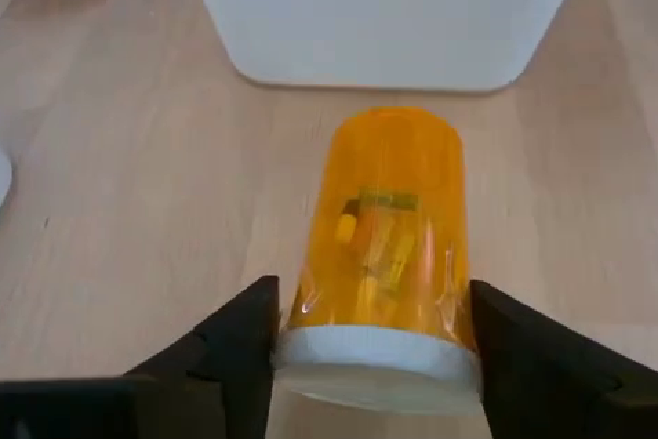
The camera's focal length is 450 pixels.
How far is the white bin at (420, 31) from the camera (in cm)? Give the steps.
True size ≈ 11.4 cm
Edges: (218, 32), (544, 32)
Apparent size = 544 - 218 = 326 px
Depth = focal length * true size / apparent size = 450 * 11.4 / 326 = 15.7 cm
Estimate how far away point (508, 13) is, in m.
0.142
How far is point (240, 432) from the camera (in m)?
0.065
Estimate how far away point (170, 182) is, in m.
0.159
